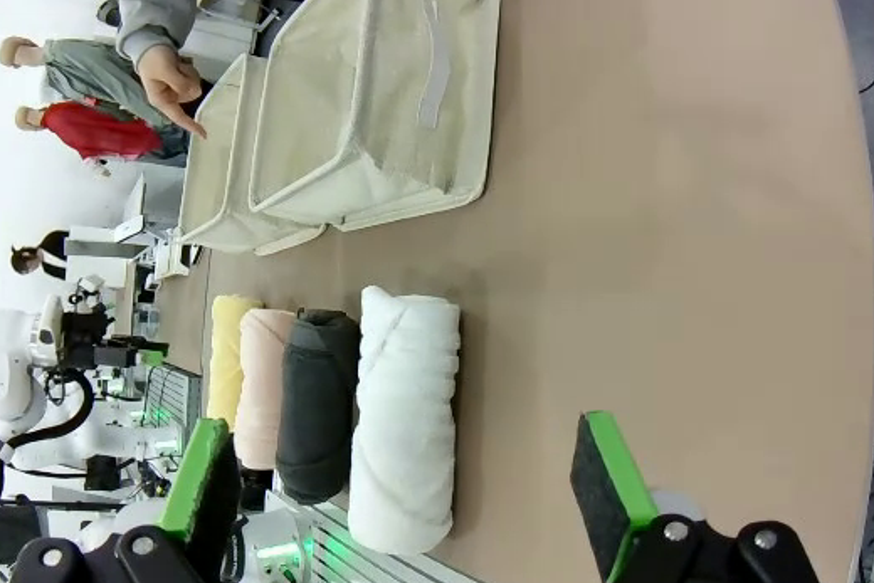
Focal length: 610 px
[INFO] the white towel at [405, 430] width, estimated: 7 centimetres.
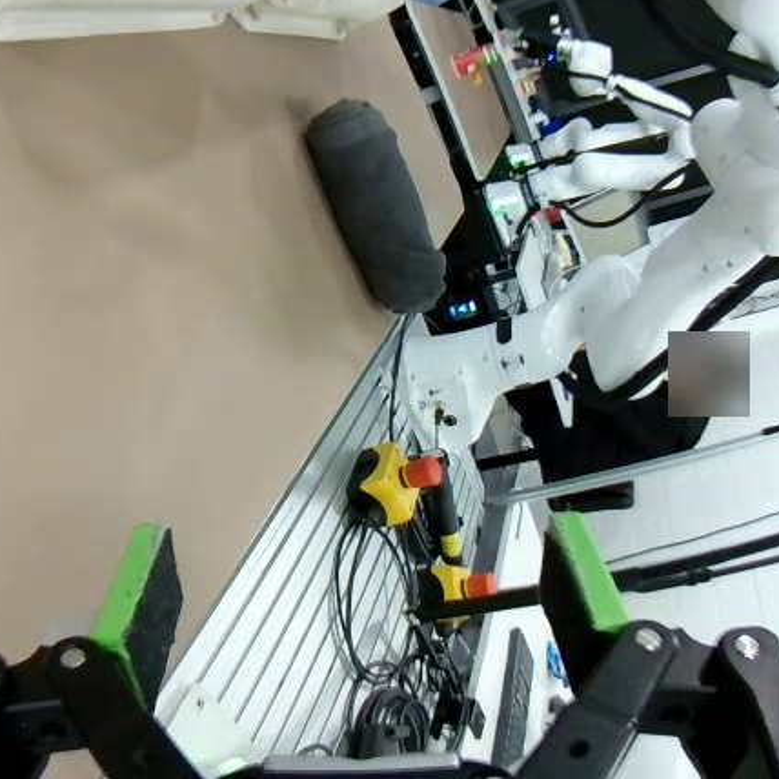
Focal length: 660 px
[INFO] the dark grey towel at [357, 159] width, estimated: 8 centimetres.
